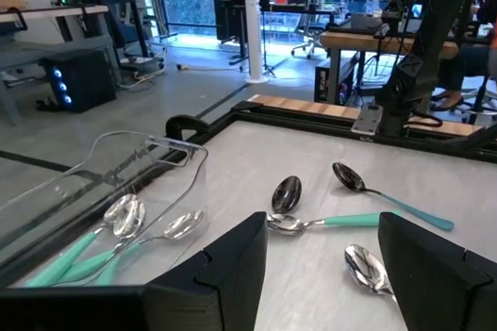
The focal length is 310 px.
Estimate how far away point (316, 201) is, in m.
0.466
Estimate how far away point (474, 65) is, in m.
1.688
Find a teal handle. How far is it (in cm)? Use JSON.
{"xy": [50, 274], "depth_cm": 32.4}
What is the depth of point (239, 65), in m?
4.138
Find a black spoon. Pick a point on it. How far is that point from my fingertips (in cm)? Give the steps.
Where the fingertips would meet: at (323, 225), depth ≈ 11.0 cm
Black spoon: at (287, 193), depth ≈ 43.8 cm
Ahead = object depth - fingertip depth = 43.8 - 11.0 = 32.8 cm
Right of the fingertips ≈ -2.2 cm
Down from the fingertips ≈ 1.1 cm
Straight-line distance = √(ahead² + right² + down²) = √(32.8² + (-2.2)² + 1.1²) = 32.9 cm
